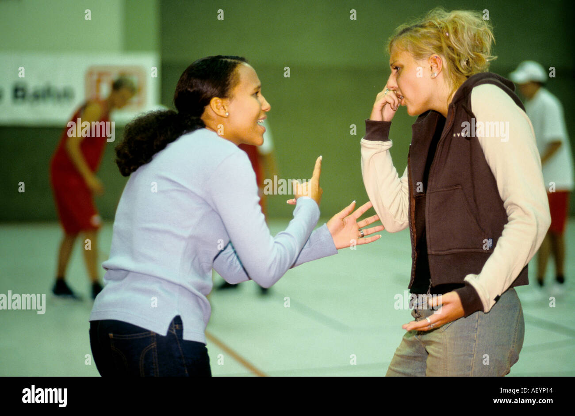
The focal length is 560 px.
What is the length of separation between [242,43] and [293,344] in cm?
790

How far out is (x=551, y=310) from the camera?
14.5 ft

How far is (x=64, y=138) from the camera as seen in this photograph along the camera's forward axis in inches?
184

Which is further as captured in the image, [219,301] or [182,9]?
[182,9]

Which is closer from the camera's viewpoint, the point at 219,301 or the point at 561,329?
the point at 561,329

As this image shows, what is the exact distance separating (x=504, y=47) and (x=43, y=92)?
873cm

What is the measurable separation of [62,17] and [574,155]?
10.5 m

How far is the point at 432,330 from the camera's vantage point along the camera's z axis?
157cm

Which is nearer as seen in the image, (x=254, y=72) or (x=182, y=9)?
(x=254, y=72)

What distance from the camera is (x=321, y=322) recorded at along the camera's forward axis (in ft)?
13.7

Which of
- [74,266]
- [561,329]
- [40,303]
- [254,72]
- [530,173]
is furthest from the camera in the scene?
[74,266]

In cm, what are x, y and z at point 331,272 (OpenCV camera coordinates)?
(49, 71, 610)

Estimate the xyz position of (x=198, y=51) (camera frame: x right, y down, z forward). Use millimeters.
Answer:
(-1632, -2872, 10273)

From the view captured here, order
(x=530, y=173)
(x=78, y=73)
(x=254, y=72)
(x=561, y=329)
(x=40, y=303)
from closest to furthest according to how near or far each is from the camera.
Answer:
1. (x=530, y=173)
2. (x=254, y=72)
3. (x=561, y=329)
4. (x=40, y=303)
5. (x=78, y=73)

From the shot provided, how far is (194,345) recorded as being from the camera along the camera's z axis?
1.38m

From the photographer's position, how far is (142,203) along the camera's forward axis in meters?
1.41

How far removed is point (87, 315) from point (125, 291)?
317cm

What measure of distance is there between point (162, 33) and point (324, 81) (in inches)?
123

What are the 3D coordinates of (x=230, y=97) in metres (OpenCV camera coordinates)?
(-0.16, -0.31, 1.58)

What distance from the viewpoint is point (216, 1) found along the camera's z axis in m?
10.1

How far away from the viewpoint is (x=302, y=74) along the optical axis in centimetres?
1075

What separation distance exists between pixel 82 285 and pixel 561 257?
172 inches

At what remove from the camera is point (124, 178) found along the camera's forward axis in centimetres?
998
